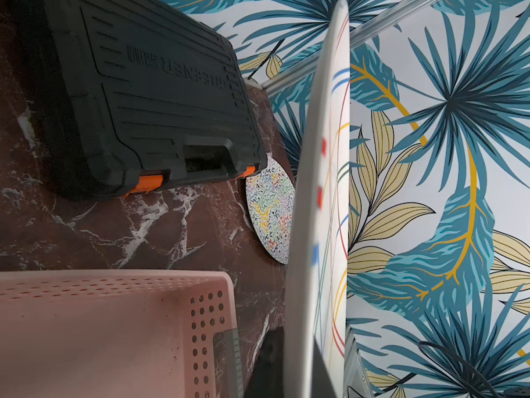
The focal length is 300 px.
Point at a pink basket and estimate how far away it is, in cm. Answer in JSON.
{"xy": [44, 353], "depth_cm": 26.7}
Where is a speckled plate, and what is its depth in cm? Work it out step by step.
Position in the image: (269, 185)
Edges: (269, 154), (272, 256)
Apparent span = √((272 − 269)² + (256 − 154)²) = 102 px
Physical span ≈ 24.7 cm
Depth = focal length × physical span / apparent span = 300 × 24.7 / 102 = 72.6 cm
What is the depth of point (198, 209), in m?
0.499
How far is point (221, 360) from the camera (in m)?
0.362
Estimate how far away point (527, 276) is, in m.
0.705
